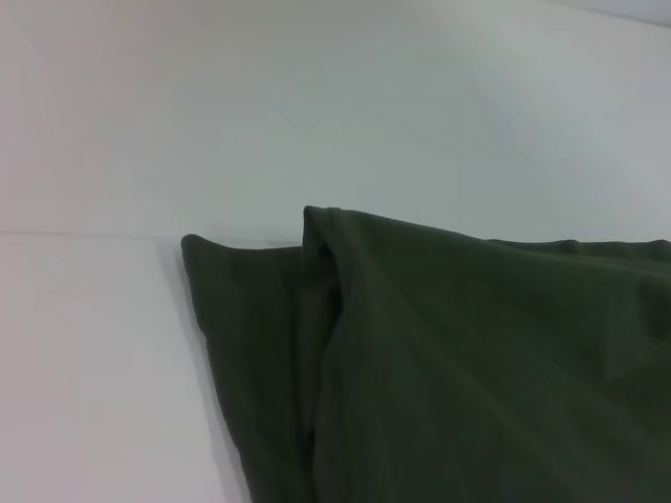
I'd like the distance from the camera to the spot at 151,242.
roughly 33.6 cm
I'd like the distance from the camera to the spot at 242,389.
roughly 27.6 cm
I'd like the distance from the camera to the spot at 550,268.
roughly 38.6 cm
